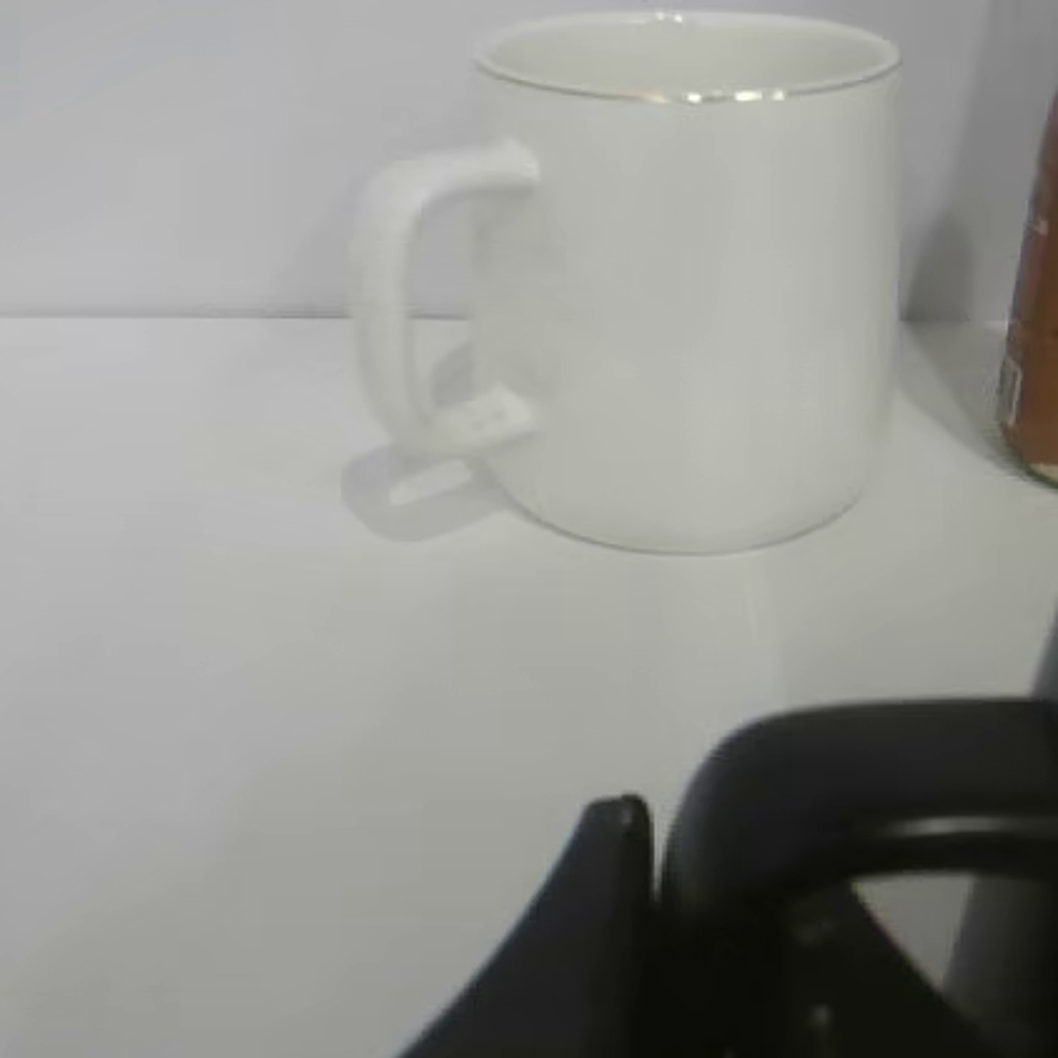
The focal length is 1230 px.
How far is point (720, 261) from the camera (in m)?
0.21
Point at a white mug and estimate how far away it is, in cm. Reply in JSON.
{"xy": [688, 169], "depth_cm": 20.7}
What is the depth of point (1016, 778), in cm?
8.5
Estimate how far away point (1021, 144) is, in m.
0.33
